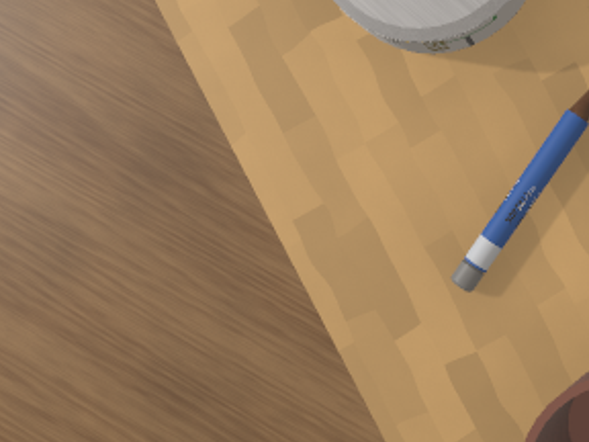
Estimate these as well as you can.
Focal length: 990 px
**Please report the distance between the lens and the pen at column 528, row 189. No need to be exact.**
37 cm.

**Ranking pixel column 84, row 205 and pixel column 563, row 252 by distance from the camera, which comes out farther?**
Pixel column 84, row 205.

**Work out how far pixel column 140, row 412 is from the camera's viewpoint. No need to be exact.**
43 cm.

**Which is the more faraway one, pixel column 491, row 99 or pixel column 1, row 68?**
Pixel column 1, row 68.

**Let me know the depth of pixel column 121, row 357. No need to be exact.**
43 cm.

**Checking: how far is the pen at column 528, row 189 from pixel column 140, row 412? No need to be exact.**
19 cm.

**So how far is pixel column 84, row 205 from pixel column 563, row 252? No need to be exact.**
20 cm.

